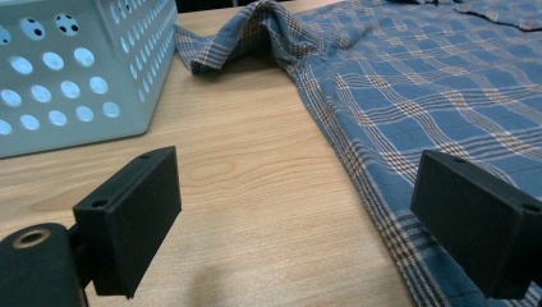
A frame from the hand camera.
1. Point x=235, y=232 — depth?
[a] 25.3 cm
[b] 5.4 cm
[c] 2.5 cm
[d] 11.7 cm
d
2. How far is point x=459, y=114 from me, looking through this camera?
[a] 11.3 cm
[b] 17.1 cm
b
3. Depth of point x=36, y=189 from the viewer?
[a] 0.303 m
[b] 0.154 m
b
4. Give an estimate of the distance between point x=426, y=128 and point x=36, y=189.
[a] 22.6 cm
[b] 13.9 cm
a
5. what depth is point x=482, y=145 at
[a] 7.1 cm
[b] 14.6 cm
b
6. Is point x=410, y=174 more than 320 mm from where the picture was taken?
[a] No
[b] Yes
a
